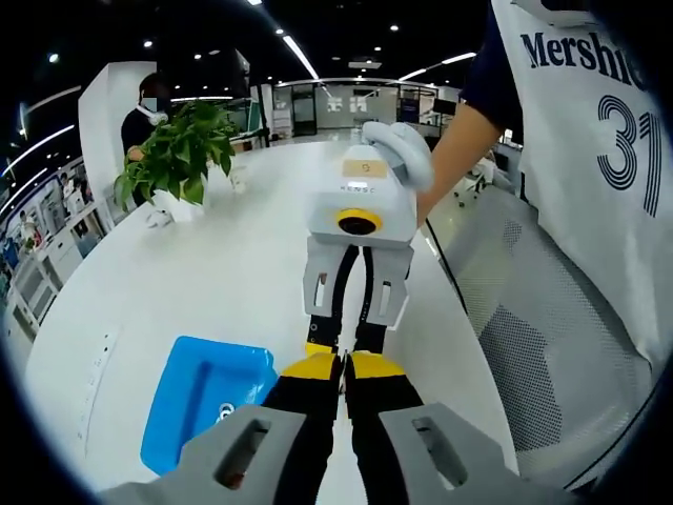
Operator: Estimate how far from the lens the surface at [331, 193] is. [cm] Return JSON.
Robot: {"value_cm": 11.8}
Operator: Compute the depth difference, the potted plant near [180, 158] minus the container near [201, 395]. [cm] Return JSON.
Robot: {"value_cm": 18.4}
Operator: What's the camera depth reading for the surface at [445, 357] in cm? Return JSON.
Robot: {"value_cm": 22.4}
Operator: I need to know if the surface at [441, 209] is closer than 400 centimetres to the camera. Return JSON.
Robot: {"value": true}
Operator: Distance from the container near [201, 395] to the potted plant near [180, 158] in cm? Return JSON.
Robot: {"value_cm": 46.2}
